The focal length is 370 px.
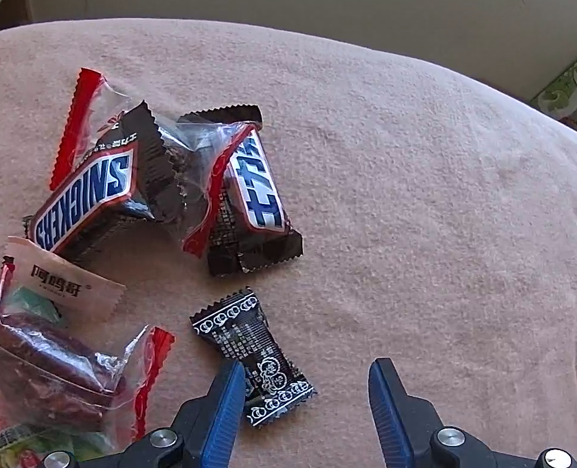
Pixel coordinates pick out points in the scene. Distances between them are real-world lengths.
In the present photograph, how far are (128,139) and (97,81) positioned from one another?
0.163ft

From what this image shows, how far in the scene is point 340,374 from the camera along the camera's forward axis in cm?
14.5

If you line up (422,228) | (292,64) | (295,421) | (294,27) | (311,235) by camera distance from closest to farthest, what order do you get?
(295,421) → (311,235) → (422,228) → (292,64) → (294,27)

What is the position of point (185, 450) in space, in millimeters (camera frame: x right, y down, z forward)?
(-24, 48, 71)

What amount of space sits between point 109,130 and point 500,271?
208 mm

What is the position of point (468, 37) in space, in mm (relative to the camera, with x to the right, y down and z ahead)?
(378, -439, 651)

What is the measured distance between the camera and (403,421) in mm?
77

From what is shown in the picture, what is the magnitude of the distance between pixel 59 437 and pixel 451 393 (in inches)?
6.70

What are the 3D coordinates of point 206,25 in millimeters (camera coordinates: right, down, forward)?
(-55, -139, 212)

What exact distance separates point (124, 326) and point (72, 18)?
68.7cm

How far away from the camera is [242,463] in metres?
0.119

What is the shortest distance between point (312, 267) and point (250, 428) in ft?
0.240

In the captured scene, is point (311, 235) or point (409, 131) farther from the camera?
point (409, 131)

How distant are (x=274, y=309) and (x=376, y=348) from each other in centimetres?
4.9

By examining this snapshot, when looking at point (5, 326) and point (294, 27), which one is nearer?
point (5, 326)

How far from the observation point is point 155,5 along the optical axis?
542 millimetres

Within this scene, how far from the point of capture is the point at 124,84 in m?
0.174

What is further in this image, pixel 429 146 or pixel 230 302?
pixel 429 146

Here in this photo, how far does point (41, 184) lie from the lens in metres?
0.142

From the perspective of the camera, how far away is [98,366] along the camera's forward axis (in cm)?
9.7

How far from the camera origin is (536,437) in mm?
151

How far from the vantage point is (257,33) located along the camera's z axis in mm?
220

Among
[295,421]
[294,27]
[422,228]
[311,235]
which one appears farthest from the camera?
[294,27]
